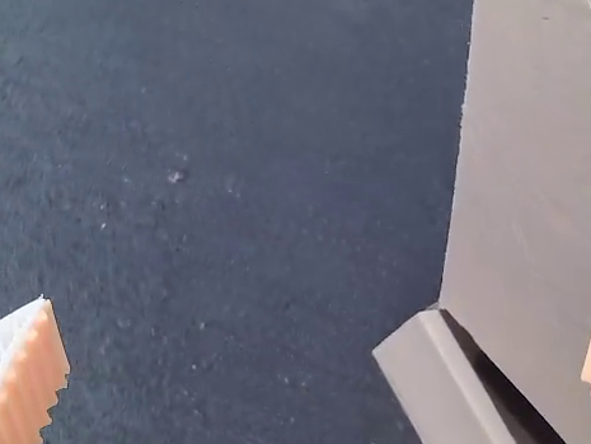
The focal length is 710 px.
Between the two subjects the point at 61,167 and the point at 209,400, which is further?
the point at 61,167

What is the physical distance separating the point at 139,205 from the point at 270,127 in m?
0.066

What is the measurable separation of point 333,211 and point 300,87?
0.198 ft

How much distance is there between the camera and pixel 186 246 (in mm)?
281

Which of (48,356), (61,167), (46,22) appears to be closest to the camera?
(48,356)

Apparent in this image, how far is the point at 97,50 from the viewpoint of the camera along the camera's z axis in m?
0.310

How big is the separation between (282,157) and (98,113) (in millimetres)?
85

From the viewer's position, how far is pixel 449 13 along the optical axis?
1.080ft

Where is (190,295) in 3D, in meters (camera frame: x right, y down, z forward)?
(-0.042, 0.029, 0.274)

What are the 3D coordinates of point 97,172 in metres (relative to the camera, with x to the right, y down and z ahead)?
(-0.085, -0.021, 0.289)

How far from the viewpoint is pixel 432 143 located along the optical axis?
30.4cm

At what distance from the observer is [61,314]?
10.53 inches

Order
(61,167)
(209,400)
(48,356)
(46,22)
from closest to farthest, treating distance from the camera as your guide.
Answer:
(48,356), (209,400), (61,167), (46,22)

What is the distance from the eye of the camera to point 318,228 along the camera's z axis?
0.287 m

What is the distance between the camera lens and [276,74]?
0.310 m

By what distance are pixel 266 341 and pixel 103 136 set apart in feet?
0.371

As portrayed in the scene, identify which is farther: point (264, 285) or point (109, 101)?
point (109, 101)

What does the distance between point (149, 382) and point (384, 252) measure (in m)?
0.109

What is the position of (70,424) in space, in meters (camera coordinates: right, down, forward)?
(-0.090, 0.080, 0.253)

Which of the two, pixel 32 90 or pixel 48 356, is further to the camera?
pixel 32 90

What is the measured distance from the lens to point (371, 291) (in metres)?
0.279

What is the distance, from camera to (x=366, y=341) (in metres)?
0.272

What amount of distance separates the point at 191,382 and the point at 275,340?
3.7 centimetres
